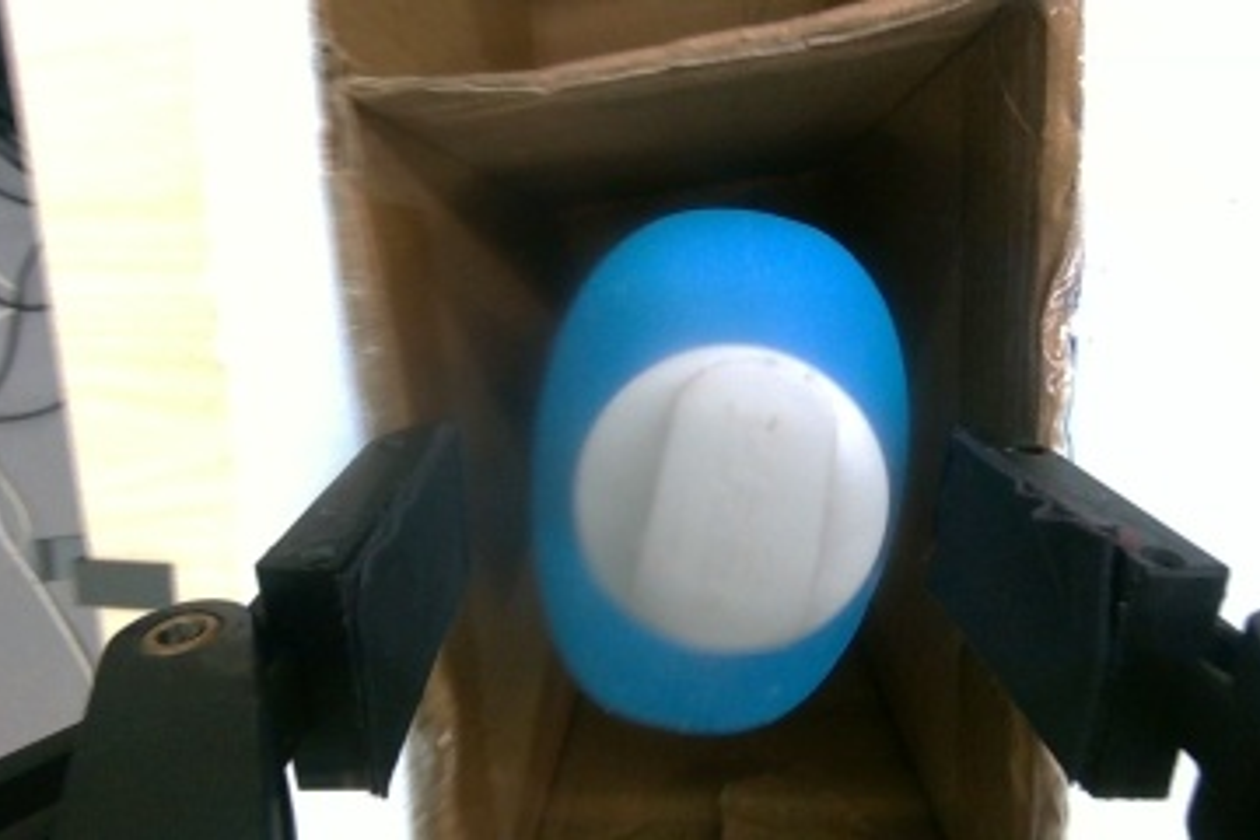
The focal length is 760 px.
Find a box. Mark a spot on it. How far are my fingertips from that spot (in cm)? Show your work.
Where the fingertips would meet: pixel (688, 471), depth ≈ 11.4 cm
Box: pixel (544, 120), depth ≈ 11.2 cm
Ahead = object depth - fingertip depth = 11.2 - 11.4 = -0.2 cm
Right of the fingertips ≈ -2.1 cm
Down from the fingertips ≈ -5.2 cm
Distance = √(ahead² + right² + down²) = √((-0.2)² + (-2.1)² + (-5.2)²) = 5.6 cm
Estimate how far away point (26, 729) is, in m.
1.120
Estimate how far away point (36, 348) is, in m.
1.033
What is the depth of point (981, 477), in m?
0.085
